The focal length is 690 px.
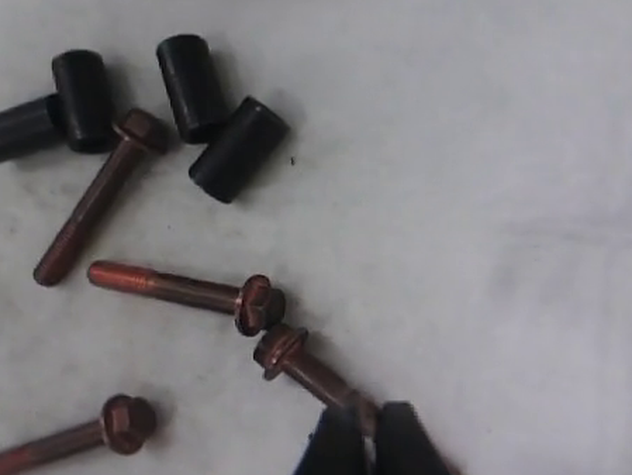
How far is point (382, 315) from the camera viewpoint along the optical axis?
22.4 cm

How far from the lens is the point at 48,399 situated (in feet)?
0.851

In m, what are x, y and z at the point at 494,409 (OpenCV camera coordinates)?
(0.055, 0.053, 0.211)

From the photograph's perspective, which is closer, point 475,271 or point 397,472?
point 397,472

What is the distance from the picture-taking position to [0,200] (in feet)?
0.898

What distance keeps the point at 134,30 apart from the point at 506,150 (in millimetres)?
144

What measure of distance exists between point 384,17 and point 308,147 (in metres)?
0.050

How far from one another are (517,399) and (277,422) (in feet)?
0.259

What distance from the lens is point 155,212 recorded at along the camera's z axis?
0.253 metres

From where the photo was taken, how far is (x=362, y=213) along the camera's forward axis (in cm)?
22.9

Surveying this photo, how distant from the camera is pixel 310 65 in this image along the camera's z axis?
0.240m

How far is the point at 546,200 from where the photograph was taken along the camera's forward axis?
8.32 inches

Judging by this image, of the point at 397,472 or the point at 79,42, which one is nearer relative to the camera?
the point at 397,472

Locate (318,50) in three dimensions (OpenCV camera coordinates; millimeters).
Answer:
(1, -64, 240)

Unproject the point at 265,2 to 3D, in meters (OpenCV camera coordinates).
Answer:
(-0.018, -0.083, 0.248)

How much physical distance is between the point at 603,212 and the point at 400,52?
83 millimetres

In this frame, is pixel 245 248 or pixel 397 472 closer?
pixel 397 472

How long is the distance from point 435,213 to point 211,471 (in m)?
0.115

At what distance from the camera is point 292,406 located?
0.231 meters

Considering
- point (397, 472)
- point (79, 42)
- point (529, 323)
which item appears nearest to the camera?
point (397, 472)

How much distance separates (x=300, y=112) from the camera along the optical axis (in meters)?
0.240

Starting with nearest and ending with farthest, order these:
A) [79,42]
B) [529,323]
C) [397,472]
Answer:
[397,472] < [529,323] < [79,42]
